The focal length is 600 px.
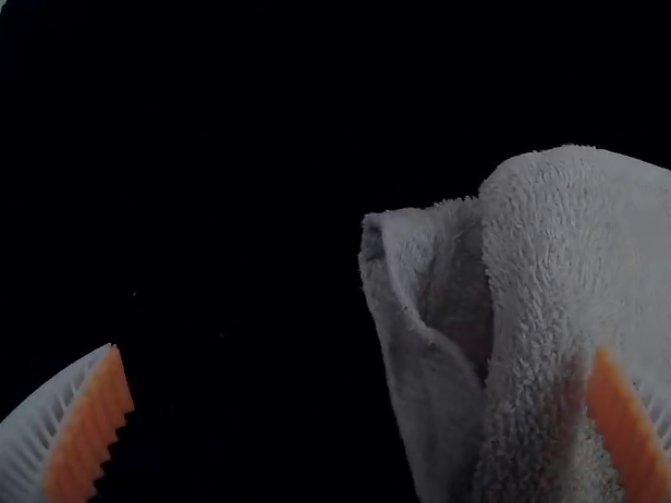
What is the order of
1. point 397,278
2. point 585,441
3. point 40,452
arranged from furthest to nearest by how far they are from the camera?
point 397,278, point 585,441, point 40,452

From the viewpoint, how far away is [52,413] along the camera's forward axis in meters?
0.097

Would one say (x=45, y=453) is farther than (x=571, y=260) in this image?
No

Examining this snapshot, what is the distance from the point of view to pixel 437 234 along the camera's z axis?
152mm

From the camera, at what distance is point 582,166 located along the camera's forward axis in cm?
14.6

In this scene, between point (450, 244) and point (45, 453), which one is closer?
point (45, 453)

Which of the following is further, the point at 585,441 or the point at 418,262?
the point at 418,262

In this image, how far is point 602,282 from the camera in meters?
0.138

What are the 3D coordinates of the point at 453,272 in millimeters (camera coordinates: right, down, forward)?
(30, 5, 151)

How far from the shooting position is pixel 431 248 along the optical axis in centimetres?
15.1

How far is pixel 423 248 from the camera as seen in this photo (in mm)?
151

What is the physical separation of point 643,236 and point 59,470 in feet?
0.499

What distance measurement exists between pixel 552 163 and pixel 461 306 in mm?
44

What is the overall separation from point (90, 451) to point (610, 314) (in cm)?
12.4

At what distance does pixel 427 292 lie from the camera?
0.495ft

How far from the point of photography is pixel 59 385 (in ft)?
0.338

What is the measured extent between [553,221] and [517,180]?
0.046ft

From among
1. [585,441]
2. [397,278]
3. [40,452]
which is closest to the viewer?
[40,452]

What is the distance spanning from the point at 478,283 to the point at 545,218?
0.024 metres

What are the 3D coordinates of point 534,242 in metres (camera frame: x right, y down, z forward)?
(0.048, -0.002, 0.140)

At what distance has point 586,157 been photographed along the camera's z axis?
14.7 cm

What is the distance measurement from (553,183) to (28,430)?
0.134 metres

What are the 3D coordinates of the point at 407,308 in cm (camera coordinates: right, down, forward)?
(1.8, 1.4, 14.8)
